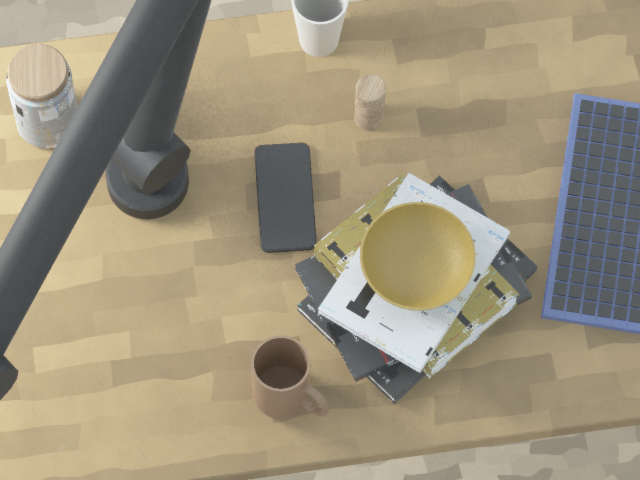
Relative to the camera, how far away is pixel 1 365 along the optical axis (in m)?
2.783

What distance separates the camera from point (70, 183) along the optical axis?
277.9 centimetres

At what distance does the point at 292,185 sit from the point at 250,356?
8.91 inches

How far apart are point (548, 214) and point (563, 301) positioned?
12.3 cm

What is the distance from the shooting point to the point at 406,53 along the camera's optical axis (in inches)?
129.82

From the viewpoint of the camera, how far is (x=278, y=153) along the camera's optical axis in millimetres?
3235

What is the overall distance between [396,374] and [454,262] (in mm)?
152

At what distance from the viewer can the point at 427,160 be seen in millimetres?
3243

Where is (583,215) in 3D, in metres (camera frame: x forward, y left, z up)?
(3.199, -0.323, 0.030)

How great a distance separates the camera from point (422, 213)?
310.6 cm

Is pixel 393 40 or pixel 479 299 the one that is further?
pixel 393 40

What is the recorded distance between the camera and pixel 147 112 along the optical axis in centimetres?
302.0

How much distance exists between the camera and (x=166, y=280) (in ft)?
10.433

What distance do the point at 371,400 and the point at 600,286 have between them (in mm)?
313

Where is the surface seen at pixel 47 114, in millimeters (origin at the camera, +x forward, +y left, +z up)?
(3146, 329, 151)

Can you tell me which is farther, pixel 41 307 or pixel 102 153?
pixel 41 307

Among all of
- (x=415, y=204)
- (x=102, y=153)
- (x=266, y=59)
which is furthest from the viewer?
(x=266, y=59)
